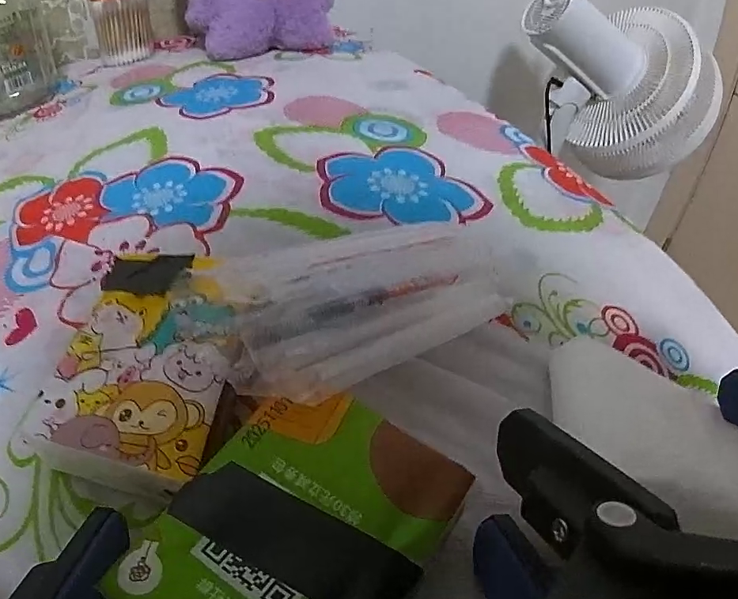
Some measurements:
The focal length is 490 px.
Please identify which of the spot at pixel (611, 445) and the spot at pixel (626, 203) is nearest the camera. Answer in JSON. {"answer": "spot at pixel (611, 445)"}
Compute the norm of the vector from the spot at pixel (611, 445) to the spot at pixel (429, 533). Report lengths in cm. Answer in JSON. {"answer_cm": 5.5}
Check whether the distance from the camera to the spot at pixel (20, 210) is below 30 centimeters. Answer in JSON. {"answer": true}
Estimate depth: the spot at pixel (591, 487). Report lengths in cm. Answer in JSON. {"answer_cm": 8.1}
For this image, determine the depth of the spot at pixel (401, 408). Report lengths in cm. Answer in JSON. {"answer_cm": 14.2}
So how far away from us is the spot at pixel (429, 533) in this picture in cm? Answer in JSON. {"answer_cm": 9.3}
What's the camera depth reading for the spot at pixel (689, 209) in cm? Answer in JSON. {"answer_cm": 98.7}
